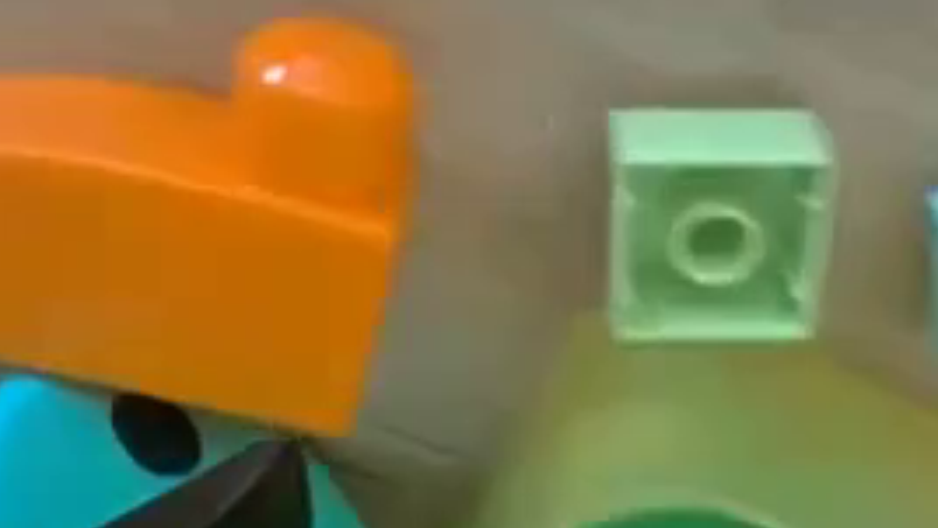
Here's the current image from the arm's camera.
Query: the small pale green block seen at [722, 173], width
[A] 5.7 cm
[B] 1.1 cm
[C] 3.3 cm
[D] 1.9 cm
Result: C
